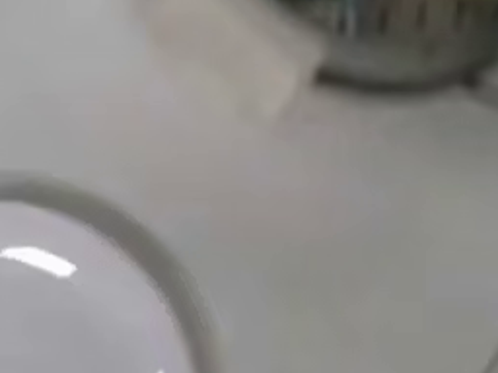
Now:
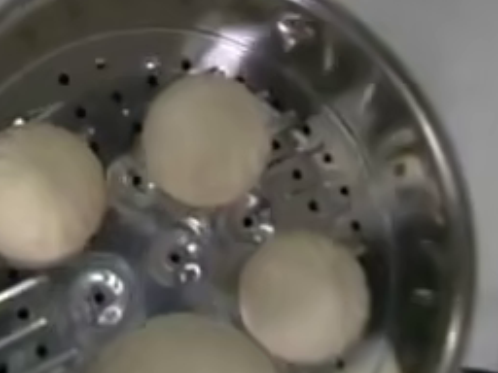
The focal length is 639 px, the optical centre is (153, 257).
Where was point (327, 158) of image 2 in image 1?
out of view
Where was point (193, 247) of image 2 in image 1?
out of view
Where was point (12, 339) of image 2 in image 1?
out of view
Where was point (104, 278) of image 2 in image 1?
out of view
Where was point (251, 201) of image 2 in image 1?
out of view
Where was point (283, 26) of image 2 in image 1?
out of view
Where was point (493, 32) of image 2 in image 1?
out of view
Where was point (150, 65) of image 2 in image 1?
out of view
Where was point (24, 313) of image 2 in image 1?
out of view
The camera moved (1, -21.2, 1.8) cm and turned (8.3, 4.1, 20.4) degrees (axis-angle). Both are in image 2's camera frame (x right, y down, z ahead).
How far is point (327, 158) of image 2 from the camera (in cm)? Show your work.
In image 1: out of view, so can't triangulate
Depth ≈ 40.1 cm
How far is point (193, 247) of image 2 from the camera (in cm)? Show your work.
In image 1: out of view, so can't triangulate
Depth ≈ 37.7 cm
